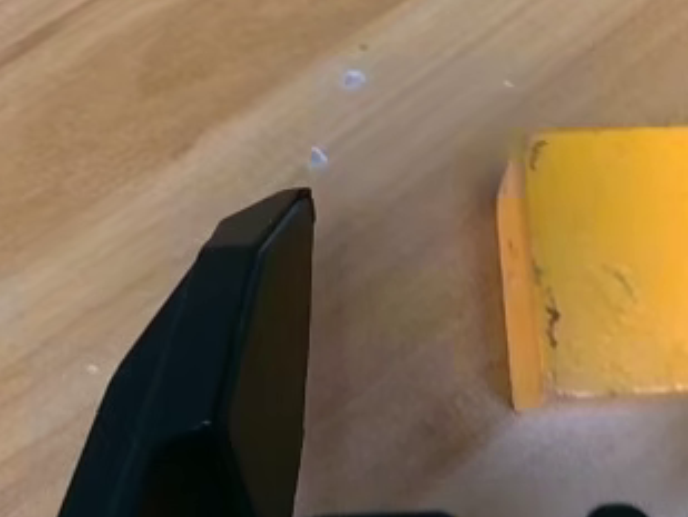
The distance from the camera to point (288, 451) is 10.0 cm.
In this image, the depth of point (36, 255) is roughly 17.4 cm.
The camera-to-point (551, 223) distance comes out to 12.7 cm.
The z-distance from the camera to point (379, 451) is 16.1 cm.
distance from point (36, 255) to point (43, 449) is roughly 3.5 cm
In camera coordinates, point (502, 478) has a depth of 15.8 cm.
